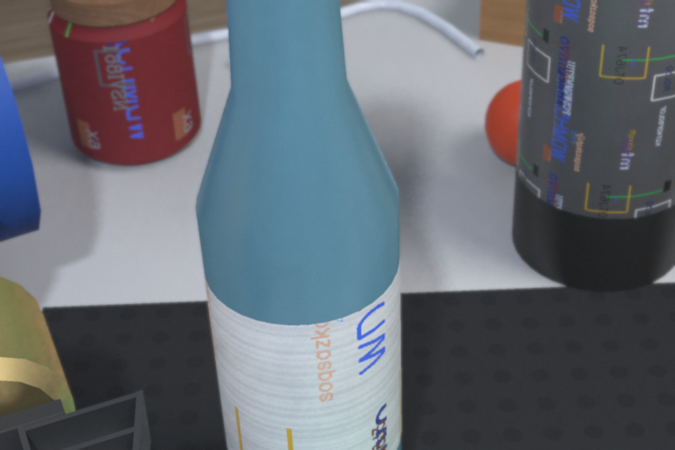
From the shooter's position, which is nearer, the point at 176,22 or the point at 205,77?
the point at 176,22

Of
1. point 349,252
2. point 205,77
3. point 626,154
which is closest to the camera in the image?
point 349,252

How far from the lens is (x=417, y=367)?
0.50 metres

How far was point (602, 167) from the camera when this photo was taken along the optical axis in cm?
49.3

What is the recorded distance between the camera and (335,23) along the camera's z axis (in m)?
0.32

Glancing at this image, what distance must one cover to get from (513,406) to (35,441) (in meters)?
0.21

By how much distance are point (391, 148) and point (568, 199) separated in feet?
0.45

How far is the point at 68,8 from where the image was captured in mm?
569

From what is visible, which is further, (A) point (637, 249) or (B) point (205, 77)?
(B) point (205, 77)

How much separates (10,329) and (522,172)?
26.0 centimetres

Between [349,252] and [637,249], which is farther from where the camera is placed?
[637,249]

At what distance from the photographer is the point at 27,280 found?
1.817 ft

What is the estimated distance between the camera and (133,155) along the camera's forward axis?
2.003 ft

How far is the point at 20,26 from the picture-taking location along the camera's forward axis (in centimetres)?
205.3

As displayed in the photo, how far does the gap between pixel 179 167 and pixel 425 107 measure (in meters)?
0.14

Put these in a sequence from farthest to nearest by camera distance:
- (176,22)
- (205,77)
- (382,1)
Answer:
1. (382,1)
2. (205,77)
3. (176,22)

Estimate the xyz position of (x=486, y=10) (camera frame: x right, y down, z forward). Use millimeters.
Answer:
(84, -121, 696)

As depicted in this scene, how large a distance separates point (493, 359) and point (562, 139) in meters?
0.09

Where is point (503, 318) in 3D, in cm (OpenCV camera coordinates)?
(7.0, 3.9, 52.2)

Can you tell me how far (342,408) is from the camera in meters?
0.38

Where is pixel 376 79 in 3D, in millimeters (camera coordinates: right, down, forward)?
(22, -80, 679)

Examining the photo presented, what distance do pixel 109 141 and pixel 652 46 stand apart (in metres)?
0.27

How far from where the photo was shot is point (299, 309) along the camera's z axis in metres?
0.35
